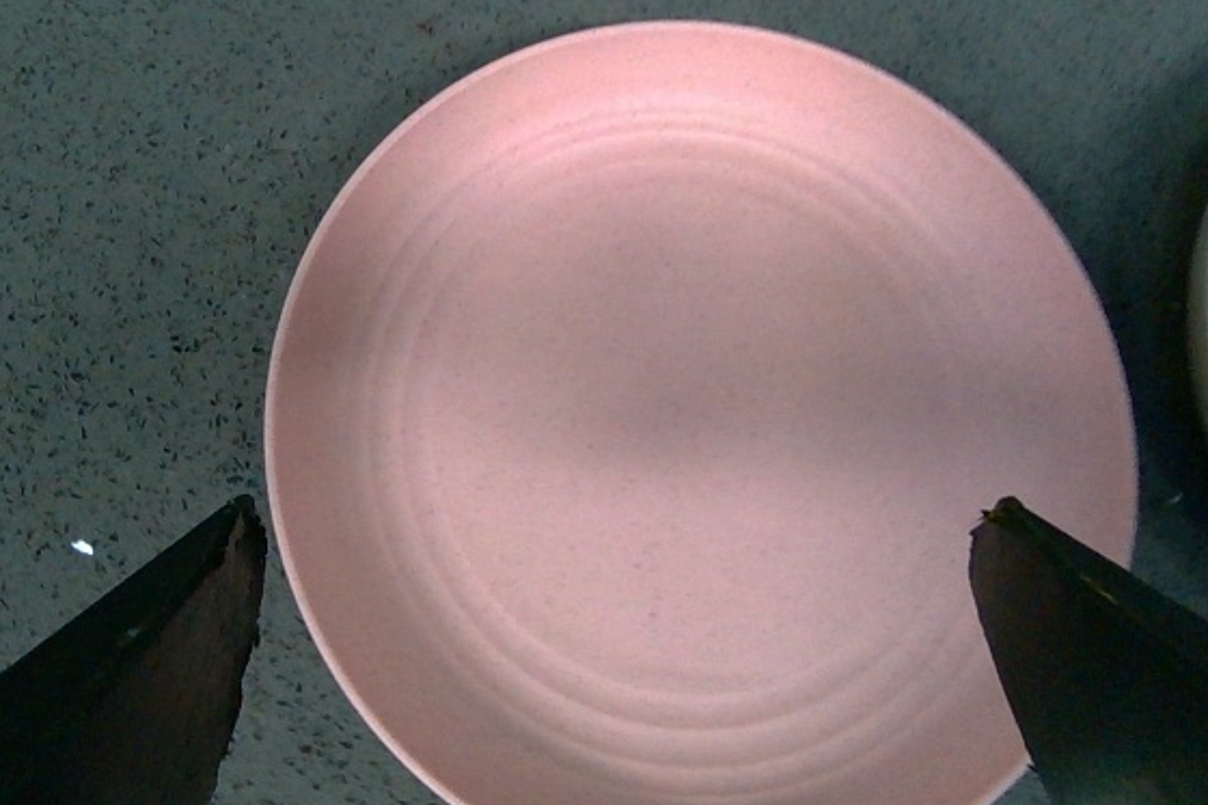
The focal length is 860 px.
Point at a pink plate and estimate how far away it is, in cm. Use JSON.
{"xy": [680, 335], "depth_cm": 24.9}
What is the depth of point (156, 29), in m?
0.27
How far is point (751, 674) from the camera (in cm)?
22.1
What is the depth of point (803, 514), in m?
0.23
